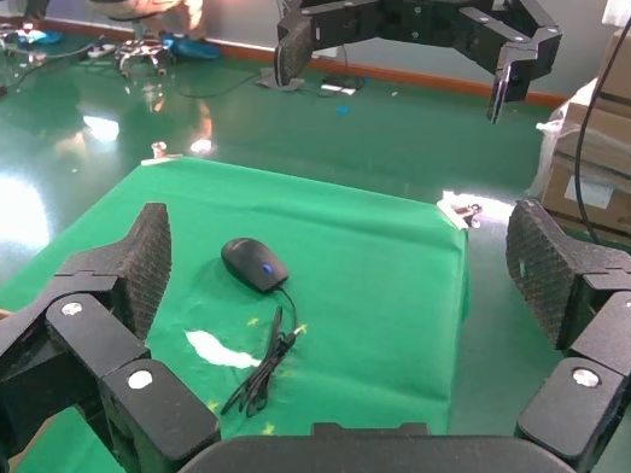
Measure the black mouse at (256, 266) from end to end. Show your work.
Actual size ≈ 9.5 cm
Endpoints: (228, 242), (279, 285)
Size in the image = √((279 - 228)² + (285 - 242)²) = 67 px
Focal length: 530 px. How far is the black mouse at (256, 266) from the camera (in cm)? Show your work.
Distance from the camera = focal length · actual size / size in the image = 530 · 9.5 / 67 = 75.1 cm
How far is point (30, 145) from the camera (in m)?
2.48
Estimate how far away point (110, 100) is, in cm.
289.5
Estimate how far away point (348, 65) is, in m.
3.23
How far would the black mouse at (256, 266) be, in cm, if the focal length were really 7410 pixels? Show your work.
Distance from the camera = focal length · actual size / size in the image = 7410 · 9.5 / 67 = 1050.7 cm
